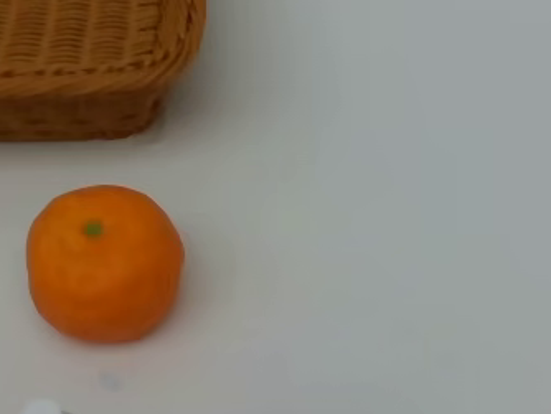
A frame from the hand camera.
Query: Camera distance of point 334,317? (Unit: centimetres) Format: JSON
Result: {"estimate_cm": 46.9}
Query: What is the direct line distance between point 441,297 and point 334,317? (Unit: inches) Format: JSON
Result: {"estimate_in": 2.1}
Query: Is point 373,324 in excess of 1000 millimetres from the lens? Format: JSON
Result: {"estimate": false}
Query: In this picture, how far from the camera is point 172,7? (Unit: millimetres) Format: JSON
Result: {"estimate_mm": 566}
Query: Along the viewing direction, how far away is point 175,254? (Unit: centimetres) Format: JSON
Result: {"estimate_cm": 46.0}
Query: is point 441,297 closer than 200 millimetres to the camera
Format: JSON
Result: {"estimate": false}
